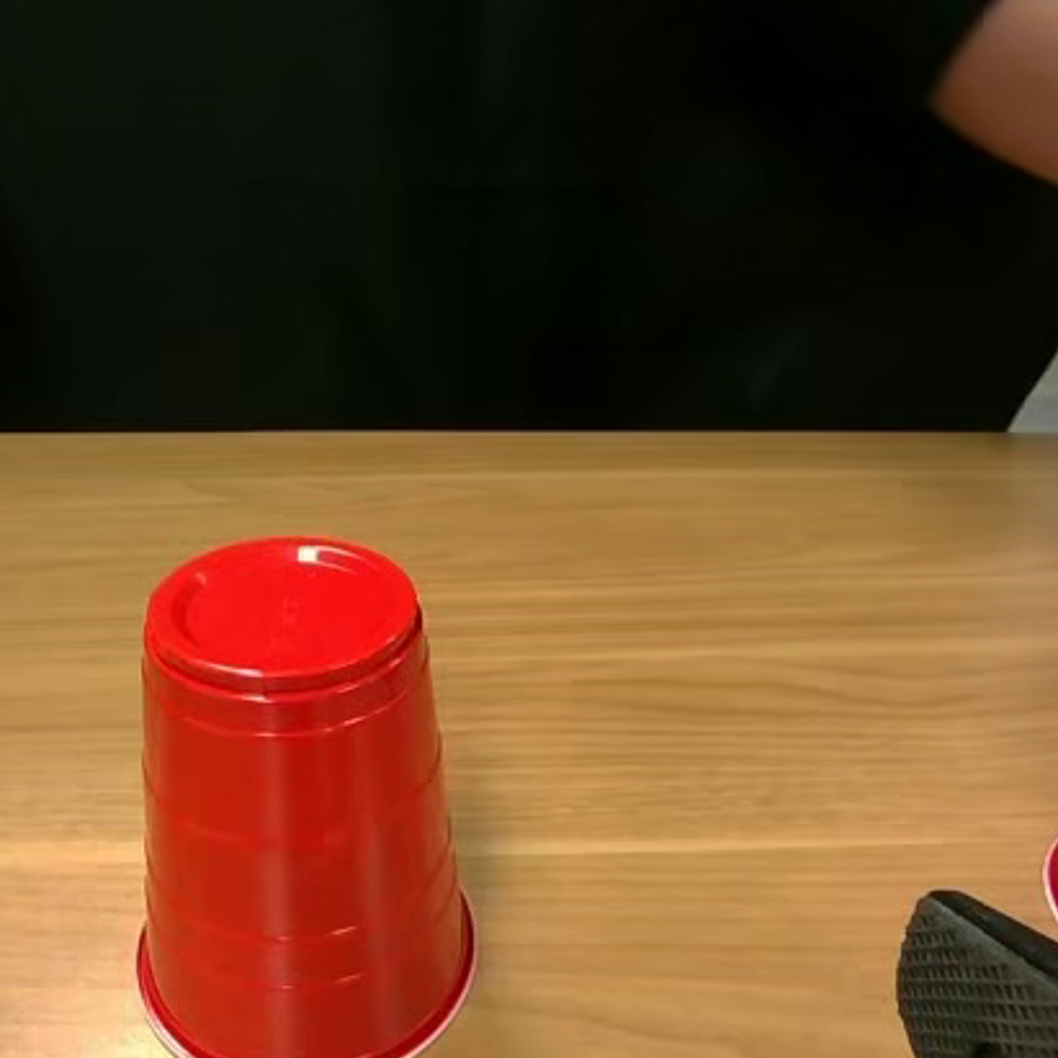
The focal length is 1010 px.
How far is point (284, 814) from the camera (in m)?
0.213
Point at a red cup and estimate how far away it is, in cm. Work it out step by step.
Position in the image: (307, 951)
Opposite edges: (148, 814), (446, 814)
Span in pixels = 446 − 148 = 298 px
Real span ≈ 6.9 cm
Depth = focal length × real span ÷ span in pixels = 1010 × 6.9 ÷ 298 = 23.4 cm
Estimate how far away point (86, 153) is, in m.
0.575
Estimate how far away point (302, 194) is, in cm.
58.5
